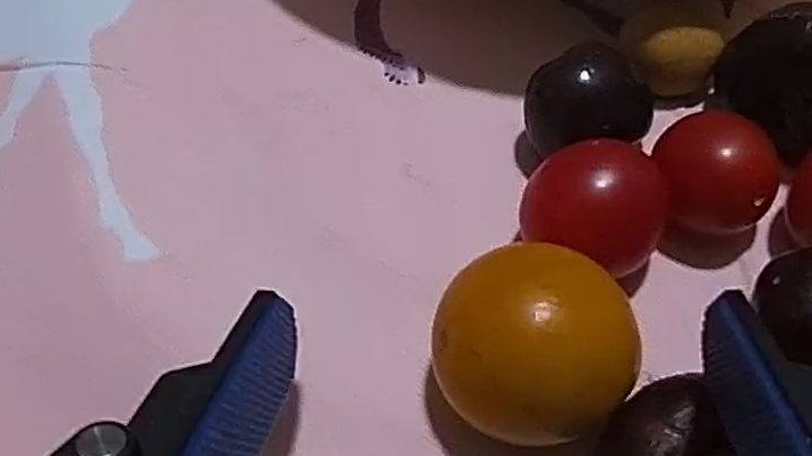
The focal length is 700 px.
To push the orange-yellow round fruit at (536, 340) aside, should the gripper travel along the right or left part of the frame?
right
With col = int(2 * x / width), which index would the orange-yellow round fruit at (536, 340) get, column 0 or column 1?
column 1
